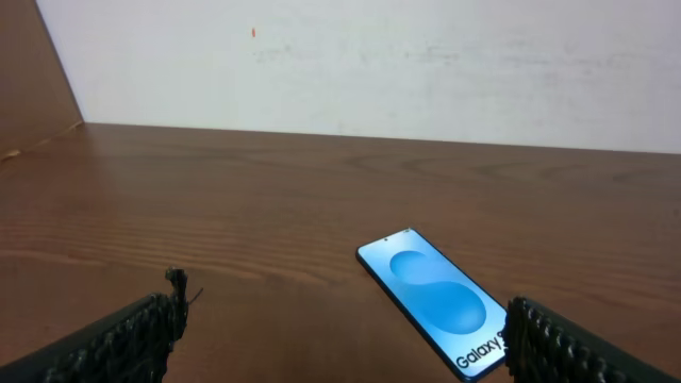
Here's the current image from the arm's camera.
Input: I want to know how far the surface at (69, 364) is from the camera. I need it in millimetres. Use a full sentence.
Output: The camera sees the surface at (69, 364) at a depth of 63mm.
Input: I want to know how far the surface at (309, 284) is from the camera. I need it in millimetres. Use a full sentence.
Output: The surface at (309, 284) sits 317mm from the camera.
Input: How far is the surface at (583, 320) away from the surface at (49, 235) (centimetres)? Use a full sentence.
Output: The surface at (583, 320) and the surface at (49, 235) sit about 53cm from each other.
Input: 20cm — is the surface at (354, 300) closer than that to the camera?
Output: Nope
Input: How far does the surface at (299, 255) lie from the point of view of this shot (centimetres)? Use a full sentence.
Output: From the viewpoint of this photo, the surface at (299, 255) is 35cm away.
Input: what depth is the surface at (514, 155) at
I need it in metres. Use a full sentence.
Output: The distance between the lens and the surface at (514, 155) is 0.57m.
